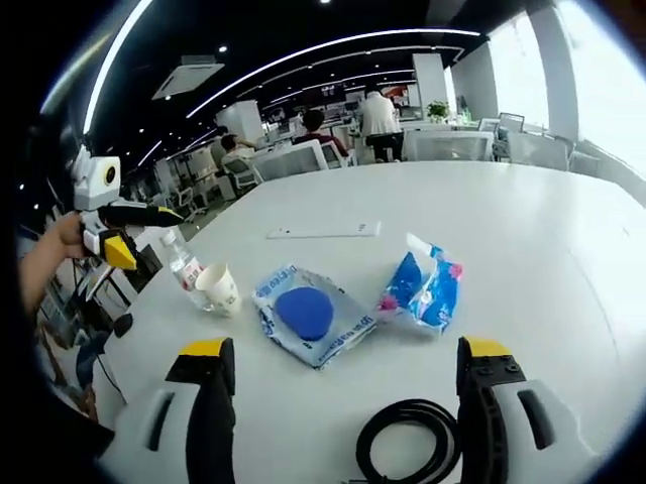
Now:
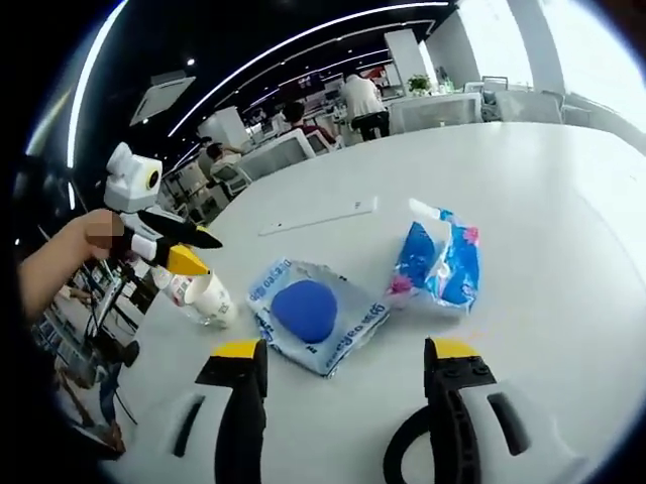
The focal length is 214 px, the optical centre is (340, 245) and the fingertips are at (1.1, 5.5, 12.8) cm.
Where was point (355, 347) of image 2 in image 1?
[345, 348]
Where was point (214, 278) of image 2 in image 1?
[227, 272]
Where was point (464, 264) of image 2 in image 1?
[445, 294]
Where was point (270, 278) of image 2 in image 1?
[275, 280]
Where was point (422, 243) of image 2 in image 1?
[412, 271]
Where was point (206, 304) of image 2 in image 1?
[216, 293]
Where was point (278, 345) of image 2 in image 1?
[278, 338]
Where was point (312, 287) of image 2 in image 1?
[313, 294]
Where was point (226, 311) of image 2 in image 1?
[232, 302]
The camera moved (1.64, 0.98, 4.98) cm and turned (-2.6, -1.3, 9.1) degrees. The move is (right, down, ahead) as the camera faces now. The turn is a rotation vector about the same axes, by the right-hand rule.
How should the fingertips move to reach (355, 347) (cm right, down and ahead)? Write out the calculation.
In image 1: (345, 348)
Lens distortion: too large to triangulate
Depth by eye ≈ 20.4 cm
Right of the camera ≈ 1.6 cm
Down from the camera ≈ 10.6 cm
From the fingertips = (right, down, depth) - fingertips = (1.6, 10.6, 20.4) - (1.1, 5.5, 12.8) = (0.5, 5.1, 7.6) cm
Would the fingertips close on that exact spot? no
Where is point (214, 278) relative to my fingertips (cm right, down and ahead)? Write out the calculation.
In image 1: (227, 272)
Lens distortion: too large to triangulate
Depth by eye ≈ 28.5 cm
Right of the camera ≈ -19.3 cm
Down from the camera ≈ 5.1 cm
From the fingertips = (right, down, depth) - fingertips = (-19.3, 5.1, 28.5) - (1.1, 5.5, 12.8) = (-20.4, -0.4, 15.7) cm
Would the fingertips close on that exact spot? no
